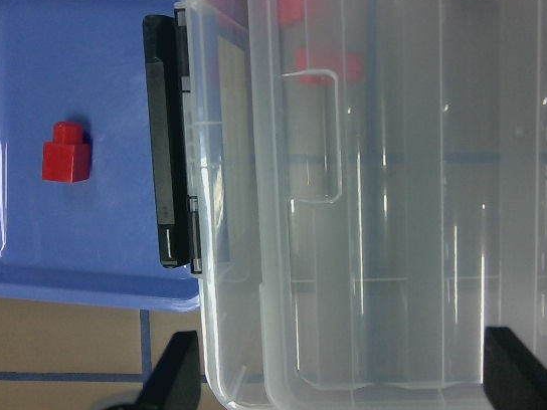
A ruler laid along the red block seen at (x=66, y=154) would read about 5.9 cm.
